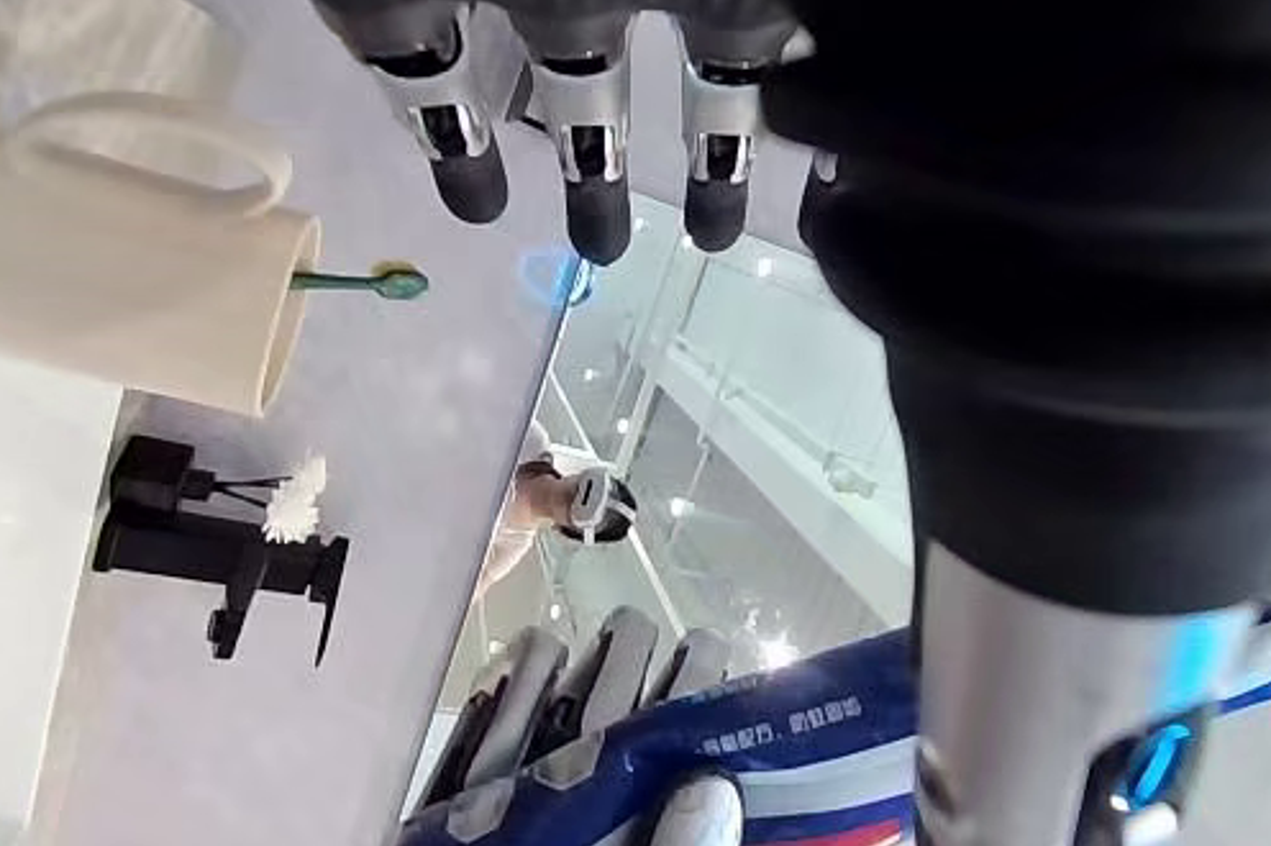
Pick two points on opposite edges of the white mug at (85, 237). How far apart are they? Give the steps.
Physical size ≈ 9.3 cm
Edge pixels: (56, 365), (118, 93)
Size in pixels = √((118 - 56)² + (365 - 93)²) = 279 px
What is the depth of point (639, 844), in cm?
17.3
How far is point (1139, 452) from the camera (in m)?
0.076
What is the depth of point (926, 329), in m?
0.079
